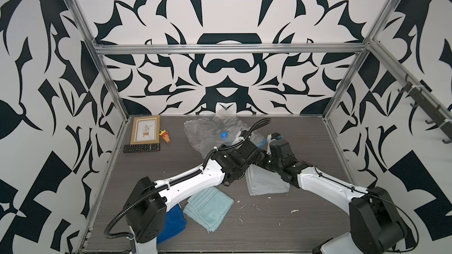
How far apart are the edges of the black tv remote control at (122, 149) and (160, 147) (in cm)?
18.2
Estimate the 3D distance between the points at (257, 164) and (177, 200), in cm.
40.6
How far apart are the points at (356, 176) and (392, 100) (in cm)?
39.8
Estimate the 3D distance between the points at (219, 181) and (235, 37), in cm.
66.4
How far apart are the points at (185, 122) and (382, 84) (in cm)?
91.1
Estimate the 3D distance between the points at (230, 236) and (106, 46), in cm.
97.5
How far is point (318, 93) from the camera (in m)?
1.166
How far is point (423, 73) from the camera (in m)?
0.696
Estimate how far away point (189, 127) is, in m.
1.152
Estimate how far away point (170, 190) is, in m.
0.477
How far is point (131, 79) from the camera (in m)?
1.076
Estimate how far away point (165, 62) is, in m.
1.011
